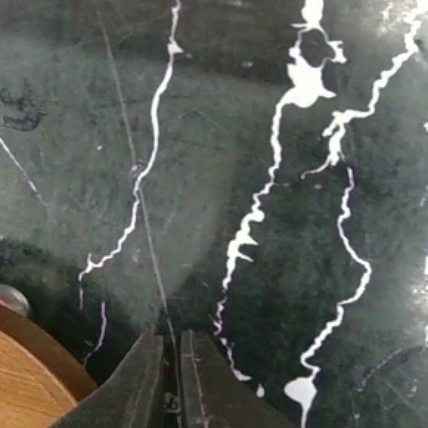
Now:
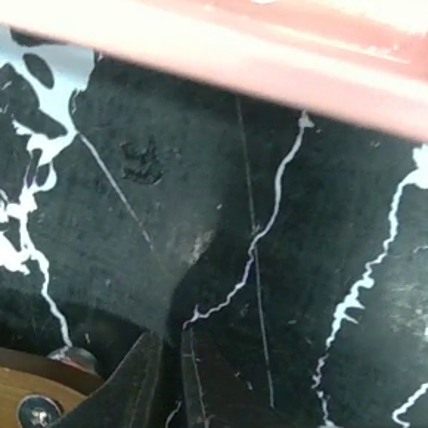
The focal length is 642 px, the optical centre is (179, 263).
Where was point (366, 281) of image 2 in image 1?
[256, 214]
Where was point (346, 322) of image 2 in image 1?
[240, 261]
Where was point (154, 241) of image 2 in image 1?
[40, 190]
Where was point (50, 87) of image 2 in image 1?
out of view
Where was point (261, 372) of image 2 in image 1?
[162, 321]
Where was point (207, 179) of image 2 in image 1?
[84, 119]
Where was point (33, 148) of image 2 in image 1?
out of view
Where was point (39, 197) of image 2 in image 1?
out of view
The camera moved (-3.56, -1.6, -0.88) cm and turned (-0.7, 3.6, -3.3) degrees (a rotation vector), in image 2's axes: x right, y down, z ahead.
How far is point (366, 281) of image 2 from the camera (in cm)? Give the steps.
Same point in image 1: (256, 214)
Lens distortion: small
With the camera's turn undone = (256, 214) rotated by (0.7, -3.6, 3.3) degrees = (218, 210)
Shift in x = 218 − 366 = -148 px
Pixels from centre = 218 − 179 = 39 px
Depth = (focal length × move right − pixels from centre × move ahead) / shift = (642 × (-3.56) − 39 × (-0.88)) / (-148) = (-2285.52 − (-34.32)) / (-148) = -2251.2 / (-148) = 15.2 cm
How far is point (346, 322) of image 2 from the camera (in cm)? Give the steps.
Same point in image 1: (240, 261)
Lens distortion: small
With the camera's turn undone = (240, 261) rotated by (0.7, -3.6, 3.3) degrees = (200, 256)
Shift in x = 200 − 346 = -146 px
Pixels from centre = 200 − 179 = 21 px
Depth = (focal length × move right − pixels from centre × move ahead) / shift = (642 × (-3.56) − 21 × (-0.88)) / (-146) = (-2285.52 − (-18.48)) / (-146) = -2267.04 / (-146) = 15.5 cm
